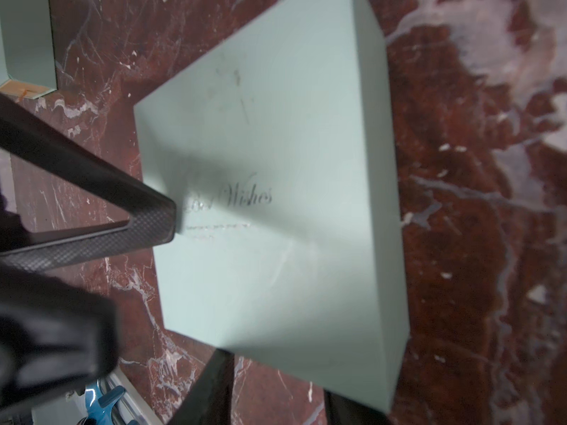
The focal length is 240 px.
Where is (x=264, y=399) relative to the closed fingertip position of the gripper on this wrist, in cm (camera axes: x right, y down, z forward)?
(-0.8, 4.1, 3.1)

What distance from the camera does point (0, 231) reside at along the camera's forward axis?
0.08m

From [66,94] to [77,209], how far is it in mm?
110

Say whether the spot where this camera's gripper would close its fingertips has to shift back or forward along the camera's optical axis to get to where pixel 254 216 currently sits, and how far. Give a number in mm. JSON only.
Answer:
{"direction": "back", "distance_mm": 25}

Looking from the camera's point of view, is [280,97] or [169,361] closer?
[280,97]

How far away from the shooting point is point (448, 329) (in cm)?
7.8

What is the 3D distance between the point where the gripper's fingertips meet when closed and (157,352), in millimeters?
144

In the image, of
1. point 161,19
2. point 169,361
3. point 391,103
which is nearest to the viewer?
point 391,103

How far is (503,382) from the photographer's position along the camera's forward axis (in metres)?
0.07

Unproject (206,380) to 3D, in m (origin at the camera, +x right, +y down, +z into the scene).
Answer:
(-0.023, 0.048, 0.072)

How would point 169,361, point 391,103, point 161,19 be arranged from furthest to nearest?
point 169,361 > point 161,19 > point 391,103

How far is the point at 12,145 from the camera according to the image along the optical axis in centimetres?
6.8

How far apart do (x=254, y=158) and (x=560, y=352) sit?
3.74 inches

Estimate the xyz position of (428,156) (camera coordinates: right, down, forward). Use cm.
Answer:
(4.5, -1.6, 7.6)

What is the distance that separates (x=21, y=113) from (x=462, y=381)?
6.26 inches

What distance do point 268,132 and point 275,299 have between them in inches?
1.75

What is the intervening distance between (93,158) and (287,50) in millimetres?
67

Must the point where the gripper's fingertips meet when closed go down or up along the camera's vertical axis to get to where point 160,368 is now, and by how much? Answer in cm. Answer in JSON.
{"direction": "down", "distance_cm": 6.5}

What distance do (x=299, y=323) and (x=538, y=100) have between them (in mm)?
81

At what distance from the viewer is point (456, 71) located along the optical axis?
7.0cm

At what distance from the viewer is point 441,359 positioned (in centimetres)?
8.0

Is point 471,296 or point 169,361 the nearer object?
point 471,296

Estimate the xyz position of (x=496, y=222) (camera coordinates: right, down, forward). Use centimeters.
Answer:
(6.0, 0.3, 6.9)

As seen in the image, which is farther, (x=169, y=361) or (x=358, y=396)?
(x=169, y=361)

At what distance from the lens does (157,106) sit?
91 millimetres

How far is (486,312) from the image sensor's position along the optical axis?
0.07 meters

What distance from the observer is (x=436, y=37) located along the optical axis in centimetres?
7.2
